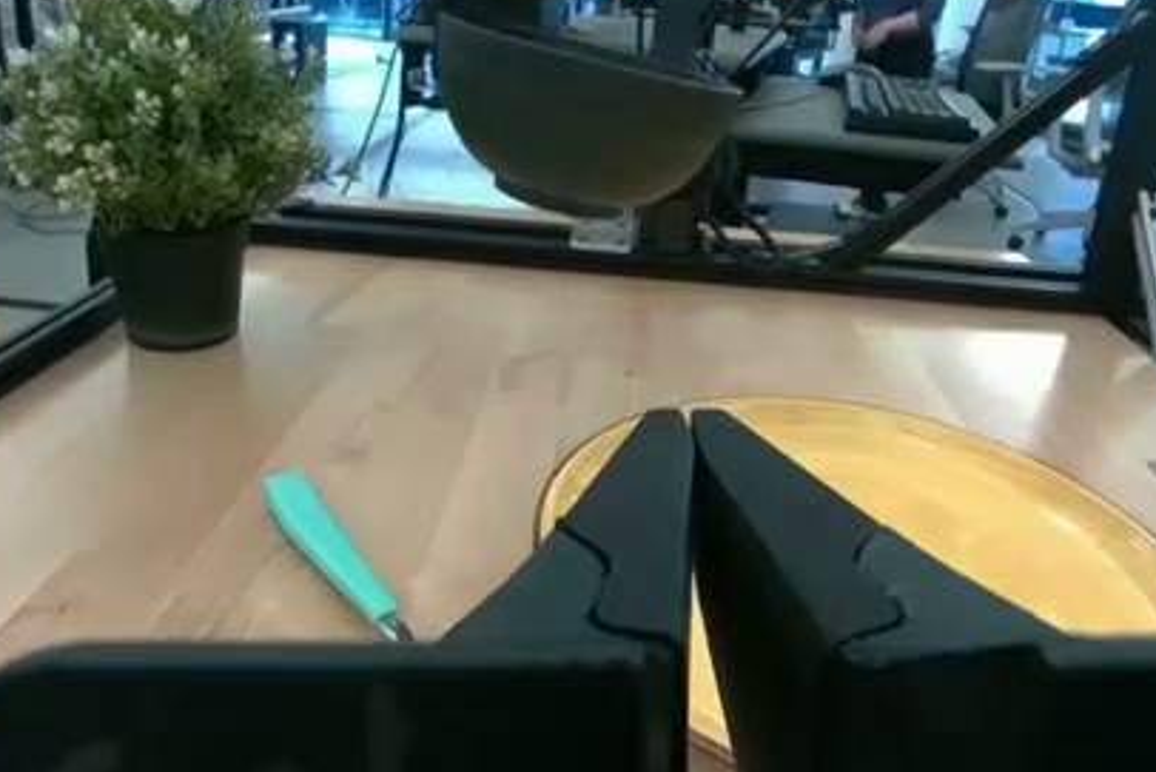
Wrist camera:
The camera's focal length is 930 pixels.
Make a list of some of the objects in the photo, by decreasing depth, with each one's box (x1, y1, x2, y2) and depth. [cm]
1. white desk: [729, 77, 994, 165], 121.0 cm
2. black keyboard: [840, 68, 979, 142], 119.4 cm
3. teal handled knife: [265, 473, 413, 641], 39.9 cm

